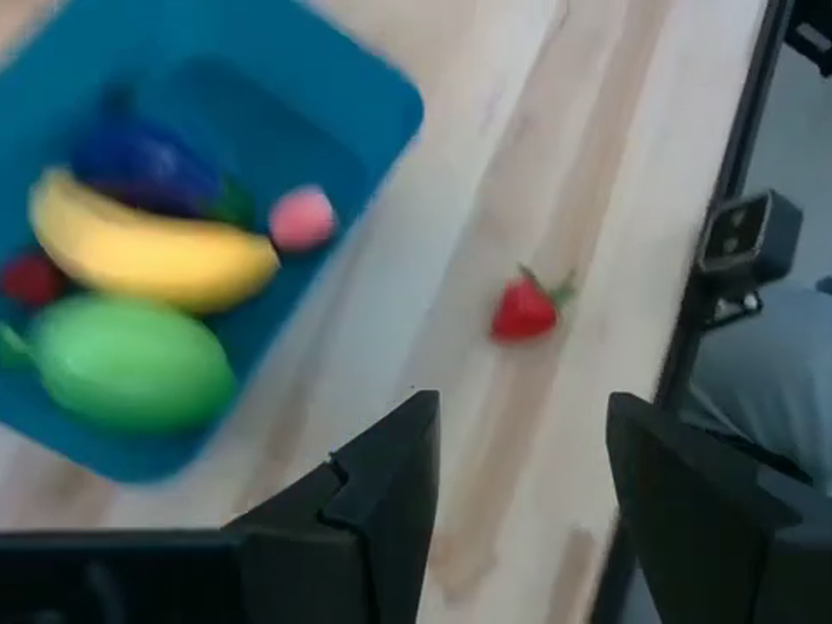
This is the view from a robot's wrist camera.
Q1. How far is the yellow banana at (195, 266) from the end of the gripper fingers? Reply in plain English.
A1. I estimate 17.2 cm.

